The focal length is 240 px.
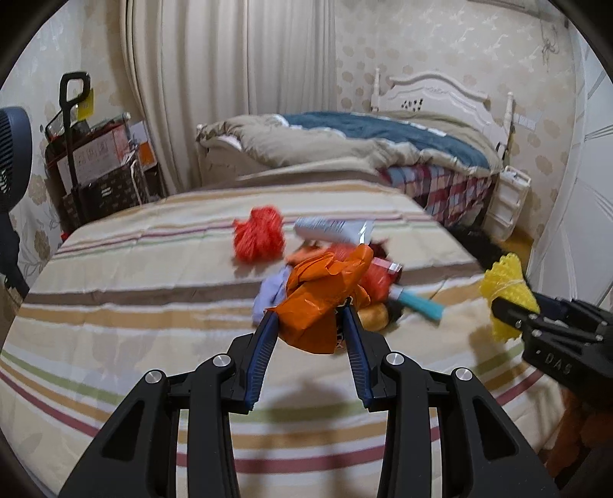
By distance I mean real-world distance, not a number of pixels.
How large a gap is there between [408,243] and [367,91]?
2748 mm

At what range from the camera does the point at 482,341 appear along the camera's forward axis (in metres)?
0.179

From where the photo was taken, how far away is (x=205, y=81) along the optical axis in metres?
1.359

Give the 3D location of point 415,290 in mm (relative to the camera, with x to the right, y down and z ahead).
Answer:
(119, 36, 239)

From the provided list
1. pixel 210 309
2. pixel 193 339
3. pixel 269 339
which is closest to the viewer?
pixel 269 339

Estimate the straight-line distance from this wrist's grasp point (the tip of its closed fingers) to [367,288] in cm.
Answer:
8.2

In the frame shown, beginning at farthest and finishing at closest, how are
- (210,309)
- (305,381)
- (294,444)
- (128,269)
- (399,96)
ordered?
(399,96) > (128,269) > (210,309) > (305,381) > (294,444)

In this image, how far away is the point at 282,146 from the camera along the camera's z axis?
2.059 feet

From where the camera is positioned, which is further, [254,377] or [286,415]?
[286,415]

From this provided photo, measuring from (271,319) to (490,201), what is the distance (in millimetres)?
2061

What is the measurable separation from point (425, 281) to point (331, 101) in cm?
263.9

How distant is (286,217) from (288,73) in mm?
2195

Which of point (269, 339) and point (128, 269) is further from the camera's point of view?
point (128, 269)

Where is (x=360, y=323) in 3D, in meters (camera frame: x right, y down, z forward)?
(0.023, 0.030, 0.101)

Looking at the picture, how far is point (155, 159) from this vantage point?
1393 mm

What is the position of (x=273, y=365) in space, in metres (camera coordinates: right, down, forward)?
(-0.028, 0.088, 0.175)

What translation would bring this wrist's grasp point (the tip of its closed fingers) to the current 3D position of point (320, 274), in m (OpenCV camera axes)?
(0.007, -0.026, -0.011)

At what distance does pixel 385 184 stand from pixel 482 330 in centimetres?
36.0

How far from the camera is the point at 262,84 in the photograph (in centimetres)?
165.0

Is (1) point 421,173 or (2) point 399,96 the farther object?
(2) point 399,96

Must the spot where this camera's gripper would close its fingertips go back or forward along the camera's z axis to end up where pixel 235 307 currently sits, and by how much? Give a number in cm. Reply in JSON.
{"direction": "forward", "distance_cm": 9.1}

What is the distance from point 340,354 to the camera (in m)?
0.184

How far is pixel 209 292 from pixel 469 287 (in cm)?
30.3

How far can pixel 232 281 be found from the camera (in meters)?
0.249

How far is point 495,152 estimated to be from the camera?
127.6 centimetres

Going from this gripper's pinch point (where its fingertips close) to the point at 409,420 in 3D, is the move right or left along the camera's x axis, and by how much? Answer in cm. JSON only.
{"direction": "right", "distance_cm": 2.7}

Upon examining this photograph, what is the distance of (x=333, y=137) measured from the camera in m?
0.609
